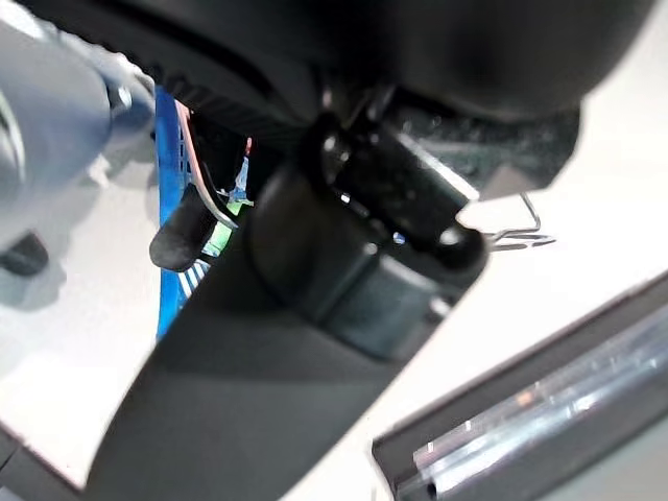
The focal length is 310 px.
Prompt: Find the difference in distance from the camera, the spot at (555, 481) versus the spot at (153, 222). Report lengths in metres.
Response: 0.251 meters

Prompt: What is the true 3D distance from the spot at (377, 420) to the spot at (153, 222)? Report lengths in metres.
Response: 0.563 meters

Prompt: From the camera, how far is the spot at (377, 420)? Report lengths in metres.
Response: 0.670 meters

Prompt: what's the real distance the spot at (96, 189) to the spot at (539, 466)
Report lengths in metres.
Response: 0.830 meters

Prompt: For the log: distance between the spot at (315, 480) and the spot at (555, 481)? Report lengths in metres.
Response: 0.495 meters

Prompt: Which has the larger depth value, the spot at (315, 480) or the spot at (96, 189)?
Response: the spot at (315, 480)

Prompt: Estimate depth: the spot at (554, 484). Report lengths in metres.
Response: 0.651 meters

